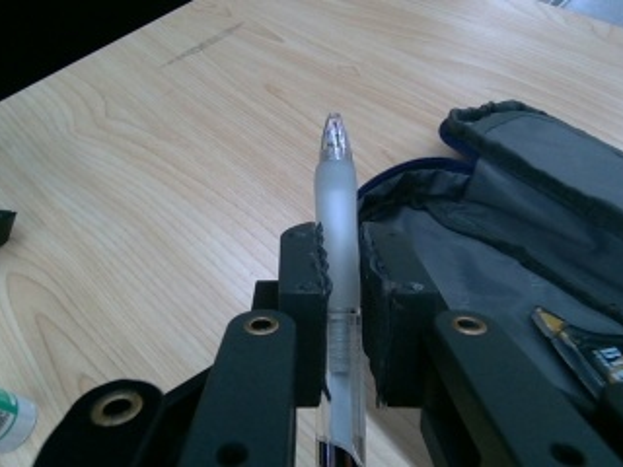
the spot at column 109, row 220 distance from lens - 27.0cm
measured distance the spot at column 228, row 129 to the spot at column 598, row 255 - 24.3cm
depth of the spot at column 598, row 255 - 20.2cm
